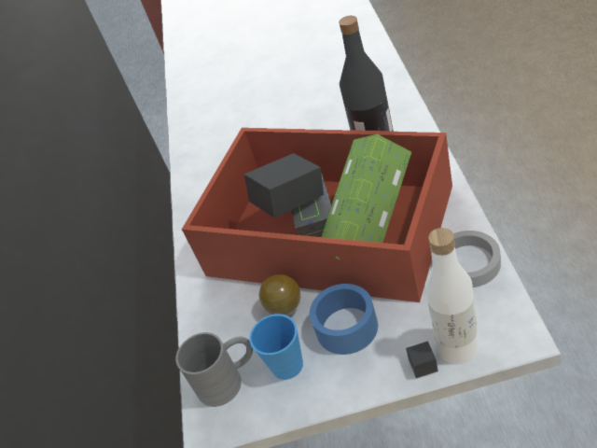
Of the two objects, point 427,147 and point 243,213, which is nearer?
point 427,147

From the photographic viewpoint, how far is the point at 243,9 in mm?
1898

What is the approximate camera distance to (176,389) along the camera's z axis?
80.75 inches

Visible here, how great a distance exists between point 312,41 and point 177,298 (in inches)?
30.83

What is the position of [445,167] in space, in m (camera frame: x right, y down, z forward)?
(0.244, -0.094, 1.172)

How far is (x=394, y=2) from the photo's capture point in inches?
141.65

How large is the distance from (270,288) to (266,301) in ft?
0.066

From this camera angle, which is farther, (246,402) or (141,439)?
(141,439)

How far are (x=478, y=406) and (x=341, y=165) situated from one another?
3.270 feet

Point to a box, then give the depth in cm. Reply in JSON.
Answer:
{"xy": [284, 185], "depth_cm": 111.7}

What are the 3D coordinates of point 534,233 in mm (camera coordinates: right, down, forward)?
(779, 32, 2324)

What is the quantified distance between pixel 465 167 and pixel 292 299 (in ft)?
5.554

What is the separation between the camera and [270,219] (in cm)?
128.7

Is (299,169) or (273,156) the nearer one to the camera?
(299,169)

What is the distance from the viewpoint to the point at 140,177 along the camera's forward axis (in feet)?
7.741

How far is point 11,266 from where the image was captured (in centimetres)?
126.5

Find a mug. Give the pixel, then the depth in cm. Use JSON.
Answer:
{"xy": [218, 376], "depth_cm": 99.6}

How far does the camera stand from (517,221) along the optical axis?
237.9 centimetres

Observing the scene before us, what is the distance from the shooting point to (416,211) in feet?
3.435
